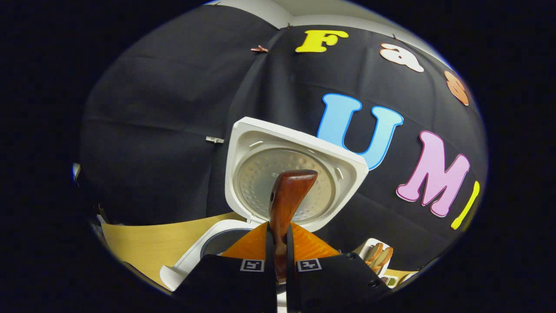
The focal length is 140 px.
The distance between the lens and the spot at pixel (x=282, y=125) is 635 millimetres.
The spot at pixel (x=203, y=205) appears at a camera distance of 819 millimetres.
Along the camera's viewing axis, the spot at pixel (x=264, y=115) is 669 millimetres out.
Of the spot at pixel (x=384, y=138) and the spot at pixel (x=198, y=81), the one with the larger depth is the spot at pixel (x=198, y=81).
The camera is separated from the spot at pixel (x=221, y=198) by 788 millimetres.
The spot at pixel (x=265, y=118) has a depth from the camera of 668 millimetres.
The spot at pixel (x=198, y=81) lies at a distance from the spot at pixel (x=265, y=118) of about 489 millimetres.
